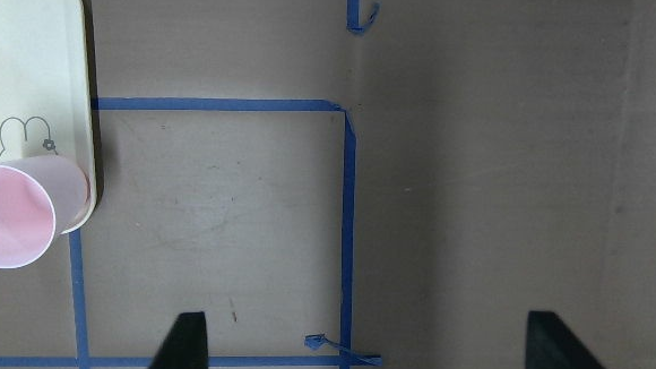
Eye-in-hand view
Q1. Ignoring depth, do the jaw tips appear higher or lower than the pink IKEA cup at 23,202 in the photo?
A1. lower

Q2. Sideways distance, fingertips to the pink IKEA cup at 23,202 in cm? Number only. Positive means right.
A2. -27.5

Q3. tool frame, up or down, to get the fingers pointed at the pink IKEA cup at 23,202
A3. down

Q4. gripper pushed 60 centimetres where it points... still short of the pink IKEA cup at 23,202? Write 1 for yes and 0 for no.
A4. 0

